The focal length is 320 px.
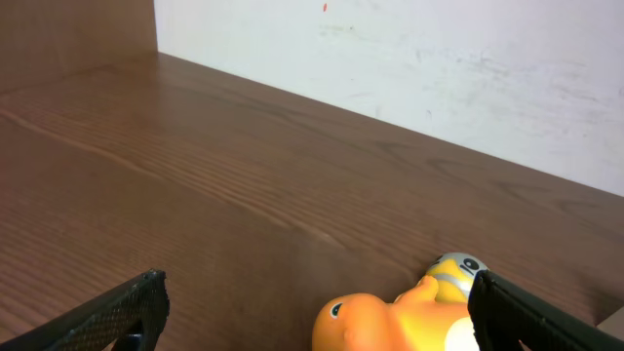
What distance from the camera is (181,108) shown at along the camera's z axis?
51.8 centimetres

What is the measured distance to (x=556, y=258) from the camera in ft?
1.268

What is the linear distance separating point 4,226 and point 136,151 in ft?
0.502

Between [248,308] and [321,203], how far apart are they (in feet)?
0.531

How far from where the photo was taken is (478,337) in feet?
0.285

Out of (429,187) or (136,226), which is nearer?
(136,226)

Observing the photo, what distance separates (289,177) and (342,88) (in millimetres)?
275

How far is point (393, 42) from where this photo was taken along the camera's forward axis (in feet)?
1.786

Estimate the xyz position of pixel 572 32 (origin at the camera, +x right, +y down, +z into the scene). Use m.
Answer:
(0.379, -0.211, 0.460)

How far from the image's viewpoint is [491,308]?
0.260 ft

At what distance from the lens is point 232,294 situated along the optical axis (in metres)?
0.269

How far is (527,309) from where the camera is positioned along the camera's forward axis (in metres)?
0.068

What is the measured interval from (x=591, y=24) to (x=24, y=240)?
2.383 feet

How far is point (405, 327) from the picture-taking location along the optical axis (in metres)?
0.208

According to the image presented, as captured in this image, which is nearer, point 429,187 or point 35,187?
point 35,187

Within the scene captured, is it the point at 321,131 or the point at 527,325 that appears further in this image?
the point at 321,131

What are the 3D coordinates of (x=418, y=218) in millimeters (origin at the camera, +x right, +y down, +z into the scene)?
(132, 54, 400)

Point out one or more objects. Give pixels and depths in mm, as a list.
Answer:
- orange toy [391, 320]: 209 mm
